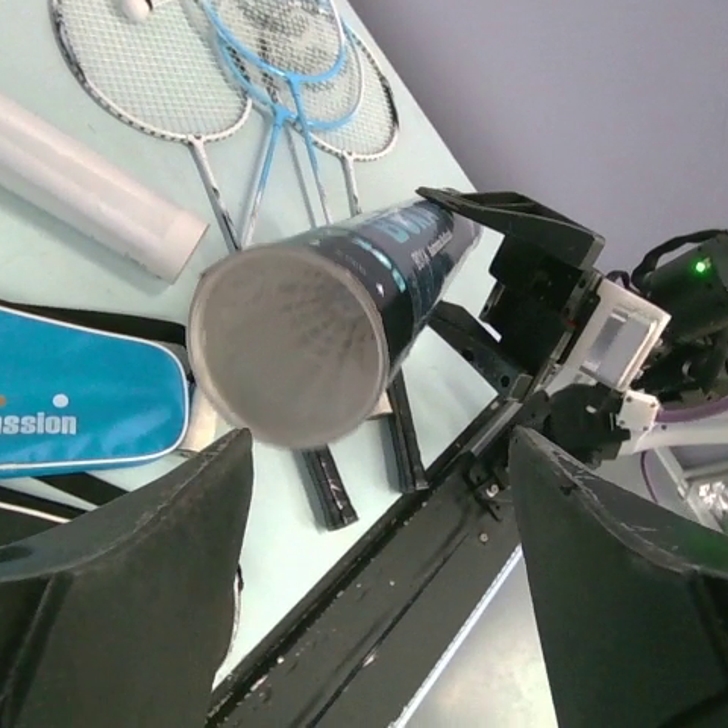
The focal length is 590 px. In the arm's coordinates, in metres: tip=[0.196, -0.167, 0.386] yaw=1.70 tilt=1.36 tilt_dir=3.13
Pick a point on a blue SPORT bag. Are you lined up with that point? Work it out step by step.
Blue SPORT bag: at (12, 390)
Spot straight below the gripper: (105, 575)
Gap right in the image ≈ -0.089 m
Gap up in the image ≈ 0.120 m
Image right, in the arm's axes = (cos(yaw), sin(yaw)) = (cos(1.70), sin(1.70)) = (-0.129, 0.992)
Image up, in the arm's axes = (-sin(yaw), cos(yaw)) = (-0.992, -0.129)
Move = gap right · image right + gap up · image up = -0.089 · (-0.129, 0.992) + 0.120 · (-0.992, -0.129) = (-0.108, -0.104) m
Target = tip + move = (0.196, -0.167) + (-0.108, -0.104) = (0.088, -0.271) m
Length of the move = √((-0.108)² + (-0.104)²) = 0.150 m
Lined up (within 0.02 m)? 0.150 ≥ 0.02, so no
